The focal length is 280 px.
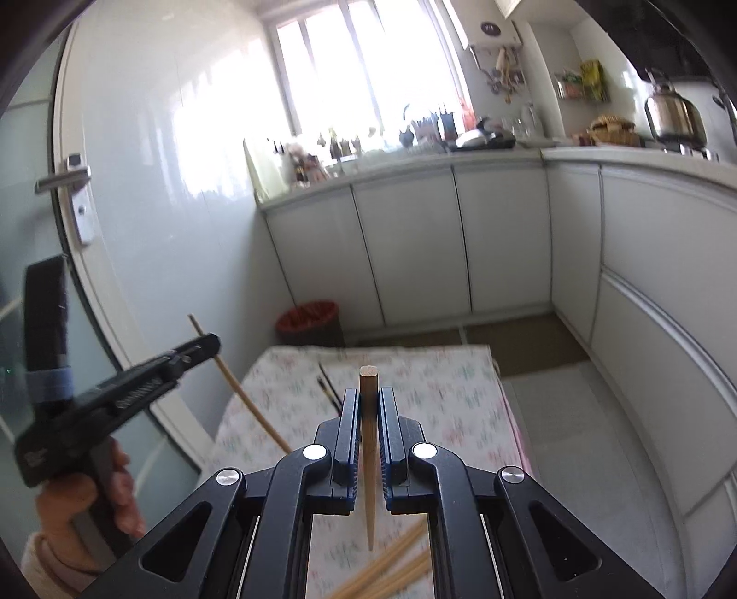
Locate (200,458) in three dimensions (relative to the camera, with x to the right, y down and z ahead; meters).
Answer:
(-0.359, 0.285, 0.475)

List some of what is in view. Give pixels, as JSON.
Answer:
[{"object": "handle", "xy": [61, 179]}]

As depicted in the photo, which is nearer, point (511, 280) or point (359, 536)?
point (359, 536)

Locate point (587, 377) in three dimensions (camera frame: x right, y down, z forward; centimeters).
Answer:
(79.7, 19.4, 80.2)

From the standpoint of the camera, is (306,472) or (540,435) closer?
(306,472)

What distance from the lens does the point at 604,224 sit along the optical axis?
589 mm

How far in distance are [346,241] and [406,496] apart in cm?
111.9

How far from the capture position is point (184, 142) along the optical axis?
60.3 cm

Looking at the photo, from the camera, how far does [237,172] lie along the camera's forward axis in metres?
0.90

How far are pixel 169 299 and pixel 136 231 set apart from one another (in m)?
0.20

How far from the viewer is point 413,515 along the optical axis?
1.129ft

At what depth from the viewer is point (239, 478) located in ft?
0.20

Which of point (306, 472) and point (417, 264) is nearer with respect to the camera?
point (306, 472)

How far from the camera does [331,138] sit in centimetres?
138.1

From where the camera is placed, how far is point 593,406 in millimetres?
690

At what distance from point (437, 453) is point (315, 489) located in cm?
3.6

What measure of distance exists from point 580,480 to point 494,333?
770mm

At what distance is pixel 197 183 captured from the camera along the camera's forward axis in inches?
26.99
